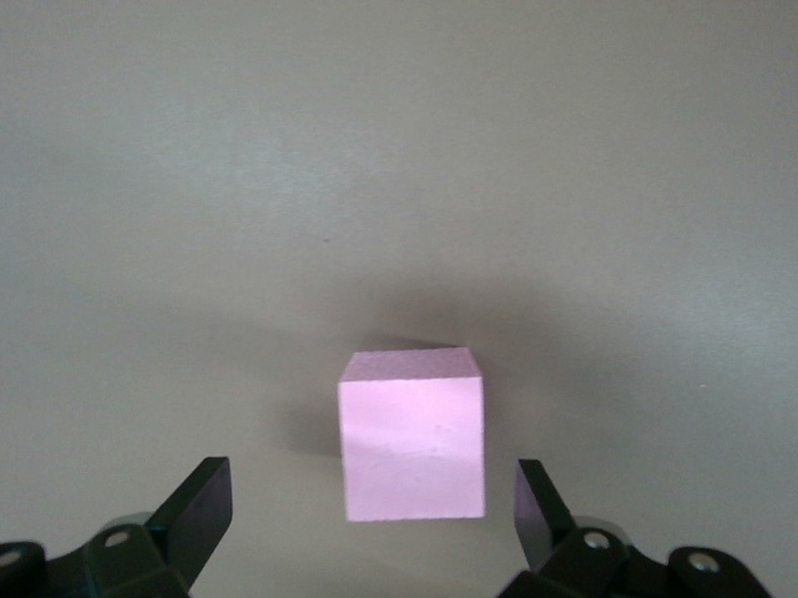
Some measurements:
How wide is the loose pink block, so I know how far to open the claw?
2.4 inches.
Estimate depth: the loose pink block.
8.1 inches.
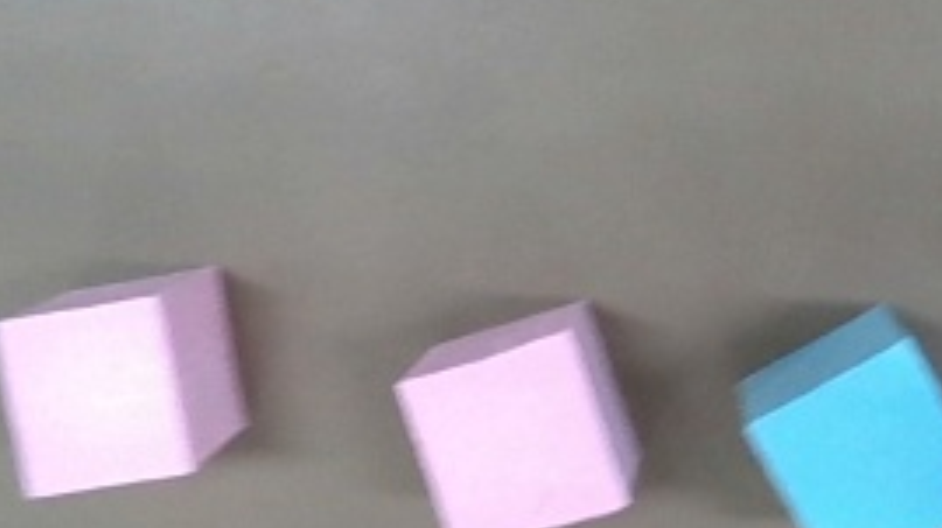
How wide is the pink block at (120, 379), so I know how far to open the claw?
3.3 inches.
Estimate depth: the light blue block at (870, 445).
17.0 inches.
